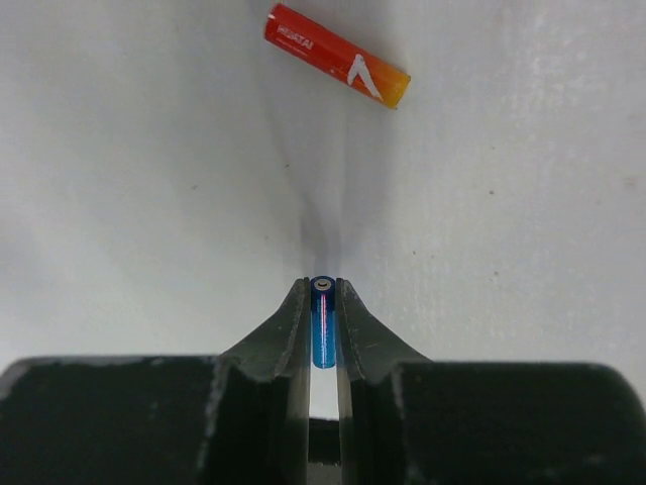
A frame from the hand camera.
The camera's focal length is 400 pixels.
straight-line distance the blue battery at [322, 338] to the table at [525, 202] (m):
0.083
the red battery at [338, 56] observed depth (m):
0.109
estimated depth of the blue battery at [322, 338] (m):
0.142
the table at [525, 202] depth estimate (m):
0.128
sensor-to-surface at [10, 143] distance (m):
0.157
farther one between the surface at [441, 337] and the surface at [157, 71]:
surface at [441, 337]
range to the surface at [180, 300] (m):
0.188
